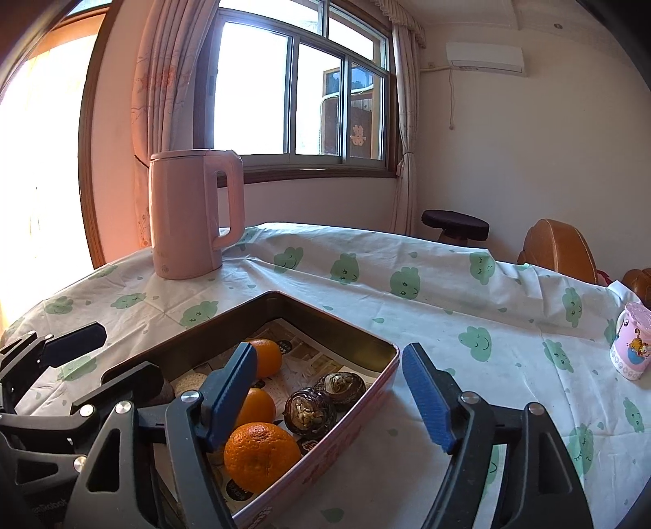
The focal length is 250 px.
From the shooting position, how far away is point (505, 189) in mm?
1739

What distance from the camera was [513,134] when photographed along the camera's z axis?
148.1cm

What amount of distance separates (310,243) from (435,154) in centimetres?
229.9

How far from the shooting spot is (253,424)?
0.124m

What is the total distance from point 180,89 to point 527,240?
2.318 m

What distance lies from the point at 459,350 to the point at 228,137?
1.336 m

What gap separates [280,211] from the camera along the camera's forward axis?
1367mm

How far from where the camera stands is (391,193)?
2157mm

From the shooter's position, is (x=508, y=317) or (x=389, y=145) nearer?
(x=508, y=317)

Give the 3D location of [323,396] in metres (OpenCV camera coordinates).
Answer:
(-0.003, 0.076, 0.151)

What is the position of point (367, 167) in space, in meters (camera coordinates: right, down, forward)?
(0.319, -0.918, 1.879)

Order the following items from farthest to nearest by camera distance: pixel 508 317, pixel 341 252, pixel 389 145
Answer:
pixel 389 145 → pixel 341 252 → pixel 508 317

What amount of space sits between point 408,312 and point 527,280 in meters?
0.202

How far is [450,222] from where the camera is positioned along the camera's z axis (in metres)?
1.732

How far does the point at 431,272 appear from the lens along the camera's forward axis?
336mm

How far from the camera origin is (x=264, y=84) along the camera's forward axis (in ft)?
3.506

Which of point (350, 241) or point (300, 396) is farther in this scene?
point (350, 241)

